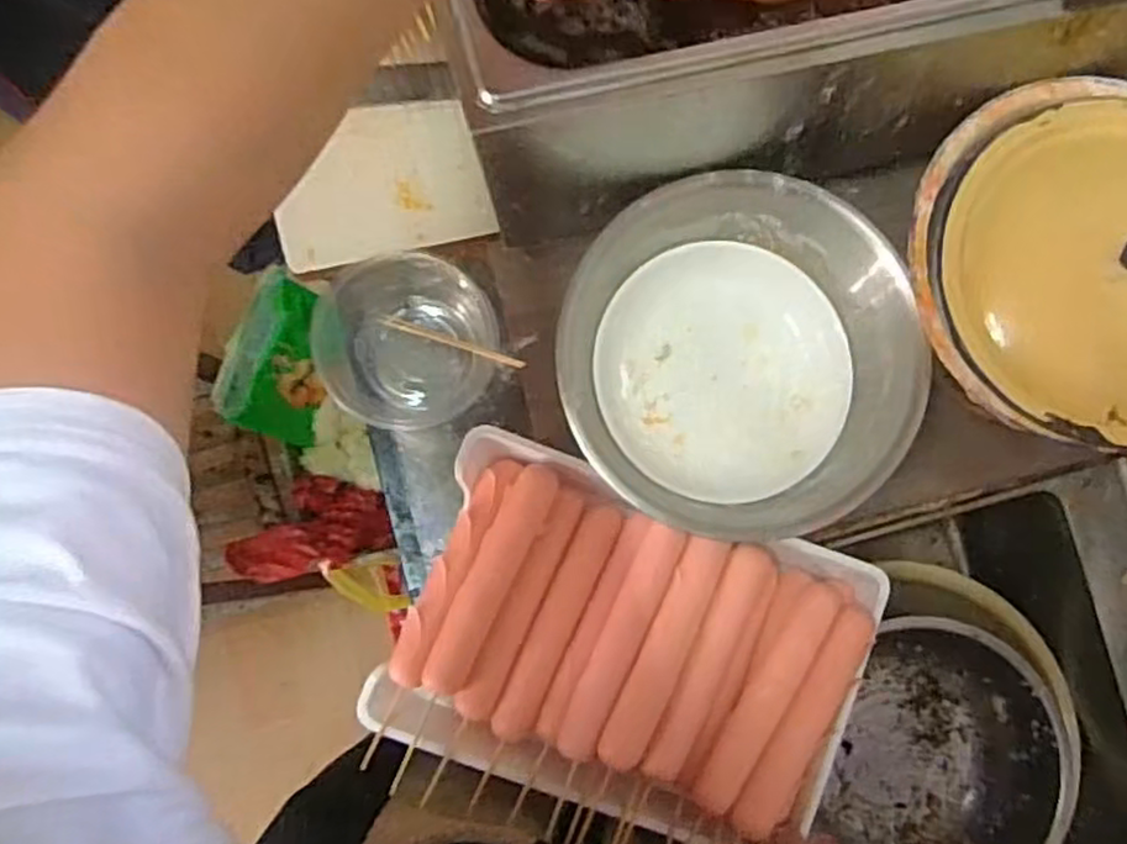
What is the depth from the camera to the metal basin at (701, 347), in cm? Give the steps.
Edges: (555, 356), (932, 356)
Actual span across the view ≈ 24.4 cm
Span in pixels = 932 − 555 = 377 px
Focal length ≈ 820 px
Depth = focal length × actual span / span in pixels = 820 × 24.4 / 377 = 53.1 cm
